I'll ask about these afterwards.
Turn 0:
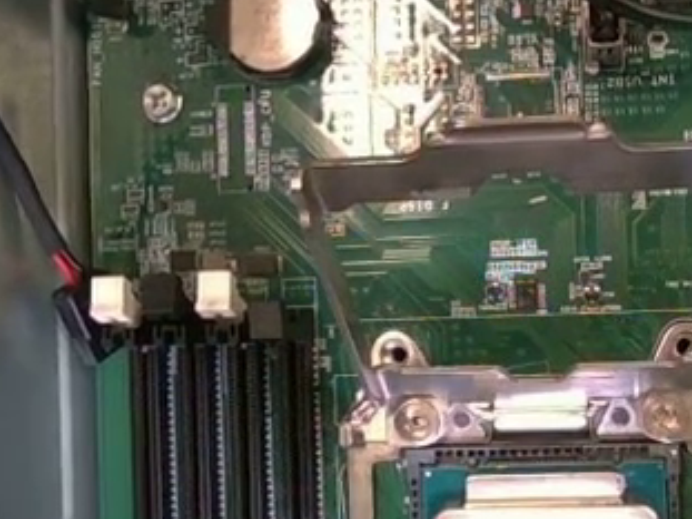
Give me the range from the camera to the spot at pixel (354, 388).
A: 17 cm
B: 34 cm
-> A
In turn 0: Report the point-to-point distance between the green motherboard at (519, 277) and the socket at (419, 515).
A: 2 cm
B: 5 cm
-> B
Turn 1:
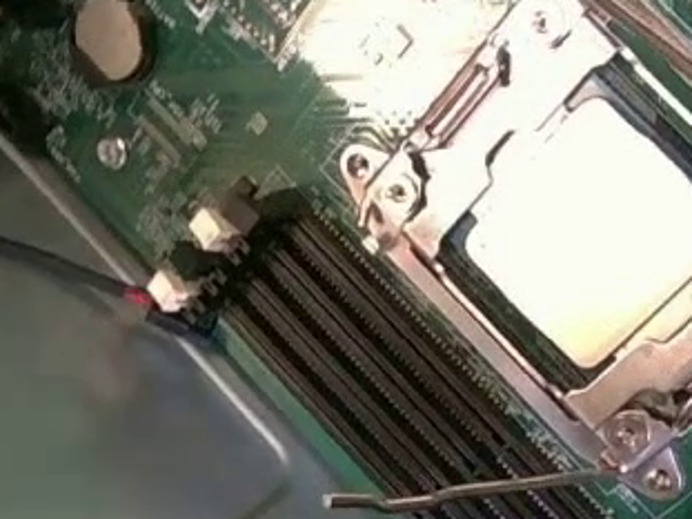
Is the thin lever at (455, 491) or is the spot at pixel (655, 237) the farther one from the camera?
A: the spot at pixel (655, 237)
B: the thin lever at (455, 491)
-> B
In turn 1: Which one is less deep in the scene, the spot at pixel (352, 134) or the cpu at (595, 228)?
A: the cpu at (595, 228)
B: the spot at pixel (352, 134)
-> A
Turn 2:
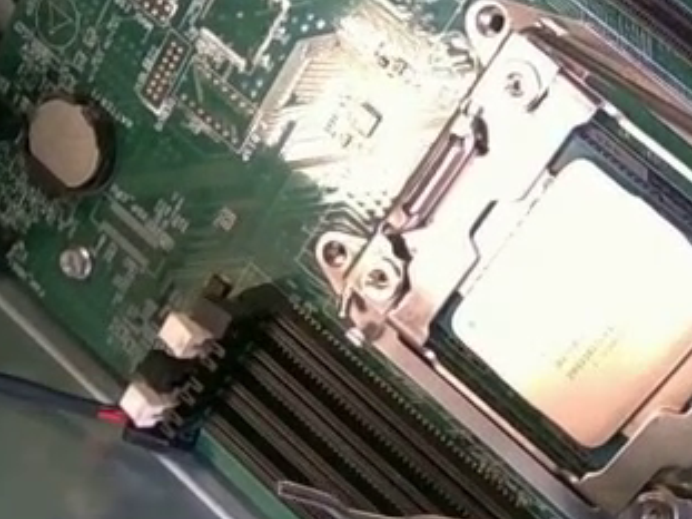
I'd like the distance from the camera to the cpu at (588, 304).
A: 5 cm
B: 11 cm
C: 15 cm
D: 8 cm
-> C
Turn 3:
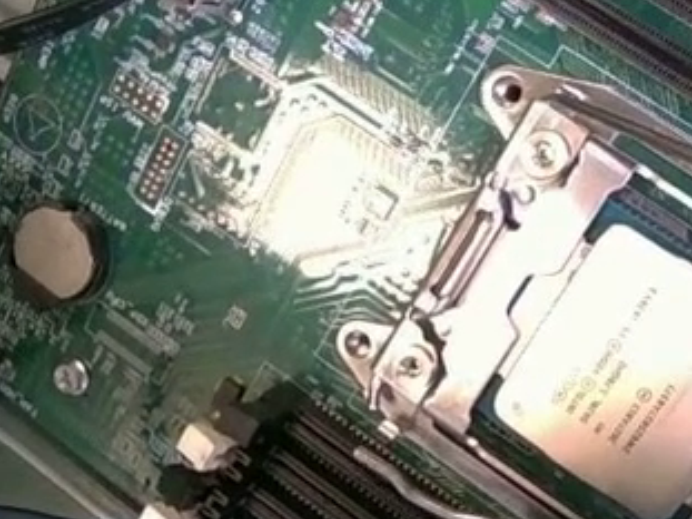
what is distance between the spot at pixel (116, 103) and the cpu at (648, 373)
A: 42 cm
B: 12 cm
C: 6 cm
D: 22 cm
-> B
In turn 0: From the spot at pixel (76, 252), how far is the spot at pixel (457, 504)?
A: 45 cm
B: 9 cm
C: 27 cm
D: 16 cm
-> B
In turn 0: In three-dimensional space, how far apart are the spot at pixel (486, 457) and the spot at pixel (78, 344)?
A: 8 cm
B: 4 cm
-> A
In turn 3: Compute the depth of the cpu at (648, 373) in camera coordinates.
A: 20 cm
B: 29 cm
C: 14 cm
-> C
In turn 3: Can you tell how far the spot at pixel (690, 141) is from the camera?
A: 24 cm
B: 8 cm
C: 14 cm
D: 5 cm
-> C
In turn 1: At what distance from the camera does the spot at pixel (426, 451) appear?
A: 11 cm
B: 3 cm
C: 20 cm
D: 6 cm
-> C
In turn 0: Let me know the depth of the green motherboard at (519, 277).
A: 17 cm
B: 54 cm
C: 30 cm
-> A
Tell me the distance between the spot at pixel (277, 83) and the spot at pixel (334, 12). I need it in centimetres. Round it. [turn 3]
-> 2 cm
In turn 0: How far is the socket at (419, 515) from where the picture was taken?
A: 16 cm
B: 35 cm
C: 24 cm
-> A
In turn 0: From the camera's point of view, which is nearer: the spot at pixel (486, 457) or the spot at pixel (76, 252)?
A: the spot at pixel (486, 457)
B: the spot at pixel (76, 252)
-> A
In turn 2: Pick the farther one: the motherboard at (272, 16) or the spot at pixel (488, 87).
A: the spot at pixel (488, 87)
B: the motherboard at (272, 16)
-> B
